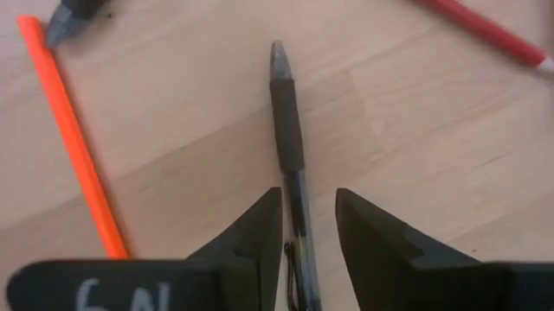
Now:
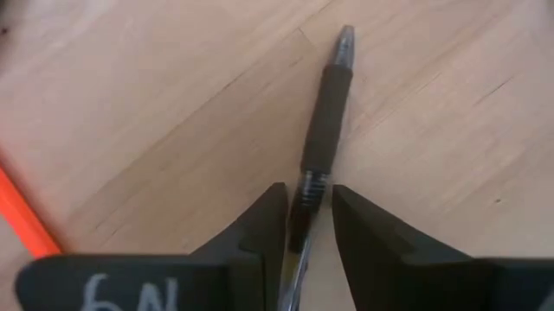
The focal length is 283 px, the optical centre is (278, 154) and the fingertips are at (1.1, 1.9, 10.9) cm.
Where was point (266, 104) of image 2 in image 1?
[304, 126]
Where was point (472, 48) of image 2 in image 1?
[480, 123]
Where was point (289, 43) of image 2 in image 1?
[334, 82]
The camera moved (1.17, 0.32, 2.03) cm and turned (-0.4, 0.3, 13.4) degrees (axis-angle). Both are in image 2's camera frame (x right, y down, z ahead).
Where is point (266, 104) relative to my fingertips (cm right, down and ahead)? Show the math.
Match in image 1: (304, 126)
Lens distortion: small
Without the rotation = (304, 126) rotated by (0.4, -0.3, -13.4) degrees = (295, 119)
Parallax in x = 295 − 266 = 29 px
Pixels from centre = 295 − 278 = 17 px
Depth = (focal length × move right − pixels from centre × move ahead) ÷ parallax = (283 × 1.17 − 17 × 2.03) ÷ 29 = (331.11 − 34.51) ÷ 29 = 296.6 ÷ 29 = 10.2 cm
Right of the camera = (x − centre x) × depth ÷ focal length = (266 − 278) × 10.2 ÷ 283 = -0.4 cm
Down from the camera = (y − centre y) × depth ÷ focal length = (104 − 154) × 10.2 ÷ 283 = -1.8 cm
From the fingertips = (right, down, depth) − fingertips = (-0.4, -1.8, 10.2) − (1.1, 1.9, 10.9) = (-1.5, -3.7, -0.7) cm
Between the fingers? no
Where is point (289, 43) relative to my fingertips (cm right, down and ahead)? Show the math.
Match in image 1: (334, 82)
Lens distortion: small
Without the rotation = (334, 82) rotated by (0.4, -0.3, -13.4) degrees = (314, 69)
Parallax in y = 69 − 43 = 26 px
Pixels from centre = 69 − 154 = -85 px
Depth = (focal length × move down − pixels from centre × move ahead) ÷ parallax = (283 × 0.32 − (-85) × 2.03) ÷ 26 = (90.56 − (-172.55)) ÷ 26 = 263.11 ÷ 26 = 10.1 cm
Right of the camera = (x − centre x) × depth ÷ focal length = (289 − 278) × 10.1 ÷ 283 = 0.4 cm
Down from the camera = (y − centre y) × depth ÷ focal length = (43 − 154) × 10.1 ÷ 283 = -4.0 cm
From the fingertips = (right, down, depth) − fingertips = (0.4, -4.0, 10.1) − (1.1, 1.9, 10.9) = (-0.7, -5.9, -0.8) cm
Between the fingers? no
